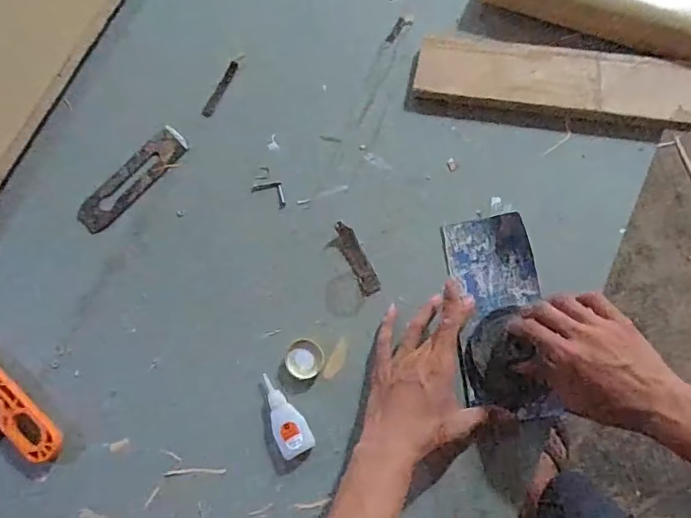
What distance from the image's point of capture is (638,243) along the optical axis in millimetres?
1396

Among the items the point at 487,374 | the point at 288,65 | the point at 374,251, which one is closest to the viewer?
the point at 487,374

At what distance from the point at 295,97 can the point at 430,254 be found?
9.80 inches

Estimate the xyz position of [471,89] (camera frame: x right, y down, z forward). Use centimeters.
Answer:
(14.2, -19.1, 59.5)

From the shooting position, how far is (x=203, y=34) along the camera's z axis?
0.658 metres

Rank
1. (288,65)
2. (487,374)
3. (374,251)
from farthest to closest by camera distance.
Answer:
1. (288,65)
2. (374,251)
3. (487,374)

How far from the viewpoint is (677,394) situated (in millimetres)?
414

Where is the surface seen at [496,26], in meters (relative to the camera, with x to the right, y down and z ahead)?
(0.184, -0.282, 0.639)

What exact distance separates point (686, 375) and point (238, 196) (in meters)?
1.286

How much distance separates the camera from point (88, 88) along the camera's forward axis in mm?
642

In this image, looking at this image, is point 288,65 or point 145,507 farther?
point 288,65

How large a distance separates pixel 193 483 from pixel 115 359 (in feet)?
0.498

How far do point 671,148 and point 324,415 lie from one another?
1.408m

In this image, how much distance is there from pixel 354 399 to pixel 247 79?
39.5cm

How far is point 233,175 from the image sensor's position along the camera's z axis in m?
0.605

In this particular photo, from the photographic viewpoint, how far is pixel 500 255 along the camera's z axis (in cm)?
55.2

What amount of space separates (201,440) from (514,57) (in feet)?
1.730

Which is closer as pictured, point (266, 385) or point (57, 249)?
point (266, 385)

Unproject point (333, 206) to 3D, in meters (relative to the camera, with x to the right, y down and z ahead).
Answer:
(-0.013, -0.059, 0.587)

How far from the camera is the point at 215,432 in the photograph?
1.750 ft

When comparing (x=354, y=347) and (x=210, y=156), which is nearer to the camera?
(x=354, y=347)

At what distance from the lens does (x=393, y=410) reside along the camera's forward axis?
1.527ft

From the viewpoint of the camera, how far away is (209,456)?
528 mm
